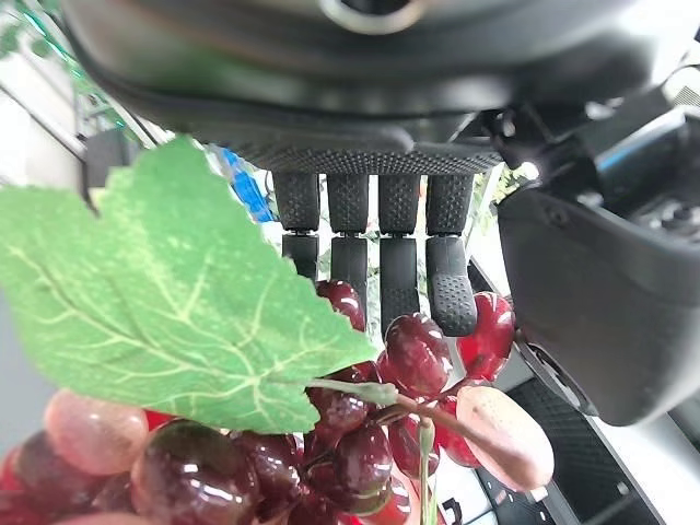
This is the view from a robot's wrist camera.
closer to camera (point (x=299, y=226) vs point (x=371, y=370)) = Point (x=371, y=370)
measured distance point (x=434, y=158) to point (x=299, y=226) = 7.3 centimetres
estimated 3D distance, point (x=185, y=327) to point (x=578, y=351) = 8.3 centimetres
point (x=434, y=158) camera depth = 7.8 centimetres
